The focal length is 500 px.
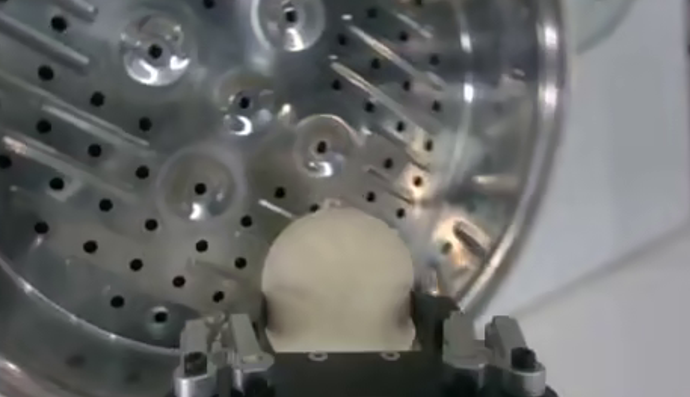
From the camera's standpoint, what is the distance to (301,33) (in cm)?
26.9

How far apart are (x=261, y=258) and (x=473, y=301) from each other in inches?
4.69

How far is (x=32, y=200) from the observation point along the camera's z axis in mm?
233

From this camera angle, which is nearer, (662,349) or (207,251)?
(207,251)

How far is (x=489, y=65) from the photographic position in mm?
293

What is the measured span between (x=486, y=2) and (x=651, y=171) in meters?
0.462

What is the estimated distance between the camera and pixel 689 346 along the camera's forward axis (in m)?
0.501

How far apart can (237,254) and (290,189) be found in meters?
0.047

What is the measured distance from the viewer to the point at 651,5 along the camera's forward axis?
56.9cm

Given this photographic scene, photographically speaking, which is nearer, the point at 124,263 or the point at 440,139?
the point at 124,263

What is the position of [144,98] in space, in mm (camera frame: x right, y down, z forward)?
(-101, -50, 243)

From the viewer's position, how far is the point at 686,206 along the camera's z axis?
66.6cm

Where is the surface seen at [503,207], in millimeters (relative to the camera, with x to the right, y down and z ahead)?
(87, 5, 279)

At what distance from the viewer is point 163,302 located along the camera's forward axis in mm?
270

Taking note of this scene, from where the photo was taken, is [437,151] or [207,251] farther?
[437,151]

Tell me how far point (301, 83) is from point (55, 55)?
0.401 feet

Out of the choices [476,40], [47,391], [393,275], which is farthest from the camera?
[476,40]

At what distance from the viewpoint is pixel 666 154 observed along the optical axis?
2.062 ft

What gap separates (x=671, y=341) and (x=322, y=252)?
45.7cm

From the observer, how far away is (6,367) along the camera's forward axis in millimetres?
178

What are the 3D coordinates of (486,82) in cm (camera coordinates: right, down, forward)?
(8.4, -6.9, 29.9)

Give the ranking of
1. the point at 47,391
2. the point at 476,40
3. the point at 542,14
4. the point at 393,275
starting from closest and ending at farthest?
the point at 47,391
the point at 393,275
the point at 542,14
the point at 476,40

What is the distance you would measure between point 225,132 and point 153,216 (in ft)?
0.193
